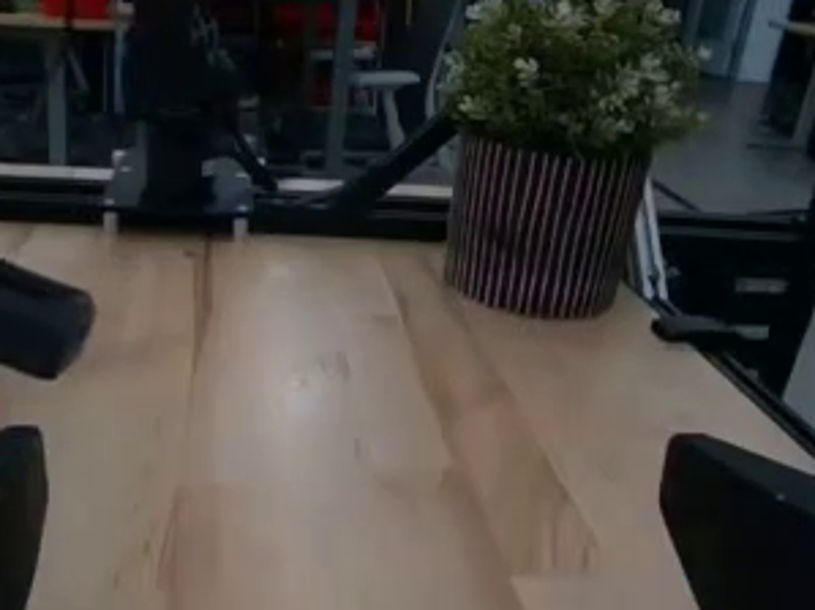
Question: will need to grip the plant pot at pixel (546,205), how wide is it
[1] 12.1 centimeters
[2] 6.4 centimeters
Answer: 1

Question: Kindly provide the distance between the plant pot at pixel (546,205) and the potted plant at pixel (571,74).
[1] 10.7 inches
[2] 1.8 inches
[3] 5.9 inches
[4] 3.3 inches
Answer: 4

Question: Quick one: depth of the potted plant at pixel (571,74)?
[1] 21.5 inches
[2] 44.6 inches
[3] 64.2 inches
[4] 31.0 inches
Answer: 1

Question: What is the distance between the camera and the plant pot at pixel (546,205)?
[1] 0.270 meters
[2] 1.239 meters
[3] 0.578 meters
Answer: 3

